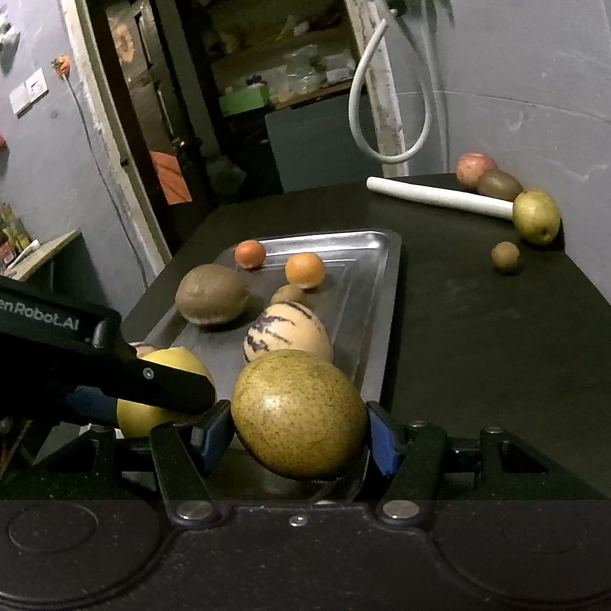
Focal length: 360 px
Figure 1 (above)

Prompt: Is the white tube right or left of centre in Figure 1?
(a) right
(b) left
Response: (a)

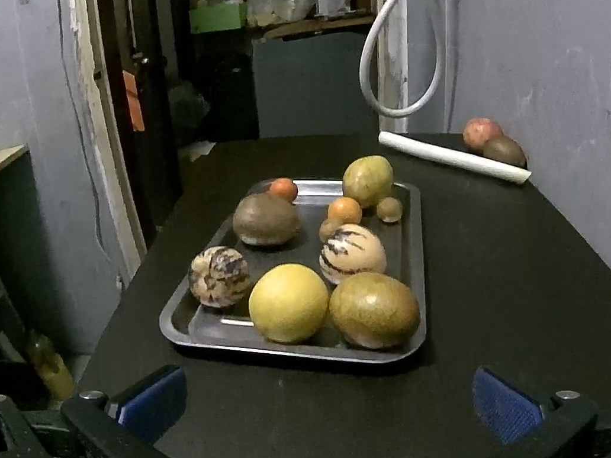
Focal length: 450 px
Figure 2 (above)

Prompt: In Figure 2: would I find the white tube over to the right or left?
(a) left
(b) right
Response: (b)

